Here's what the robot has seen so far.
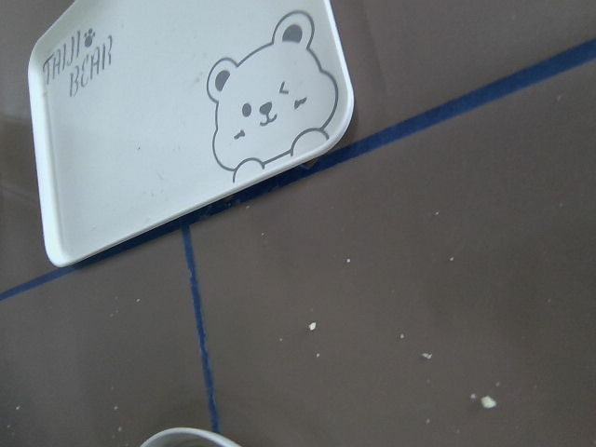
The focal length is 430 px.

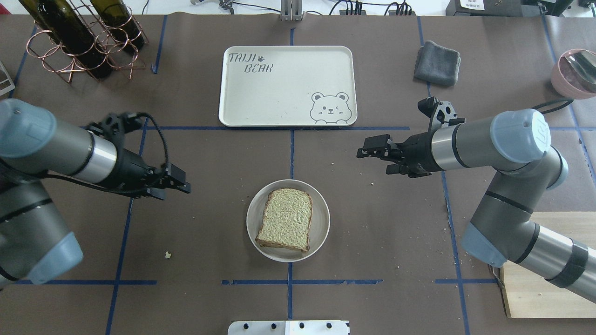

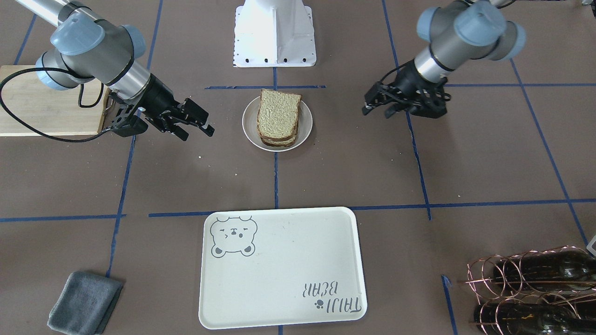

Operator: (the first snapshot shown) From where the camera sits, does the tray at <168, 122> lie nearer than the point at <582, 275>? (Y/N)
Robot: N.
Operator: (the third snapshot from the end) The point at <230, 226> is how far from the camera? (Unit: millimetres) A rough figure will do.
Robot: Around 339 millimeters.
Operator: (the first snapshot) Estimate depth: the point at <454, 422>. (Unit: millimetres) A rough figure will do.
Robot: Around 241 millimeters.
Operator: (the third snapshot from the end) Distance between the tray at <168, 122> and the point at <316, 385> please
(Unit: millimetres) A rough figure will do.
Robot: Around 253 millimeters.
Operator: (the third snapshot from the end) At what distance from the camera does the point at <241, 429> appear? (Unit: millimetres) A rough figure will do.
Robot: Around 325 millimeters.
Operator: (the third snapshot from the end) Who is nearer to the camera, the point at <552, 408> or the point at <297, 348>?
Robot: The point at <552, 408>.
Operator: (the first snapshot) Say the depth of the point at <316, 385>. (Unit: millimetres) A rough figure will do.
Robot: Around 291 millimeters.
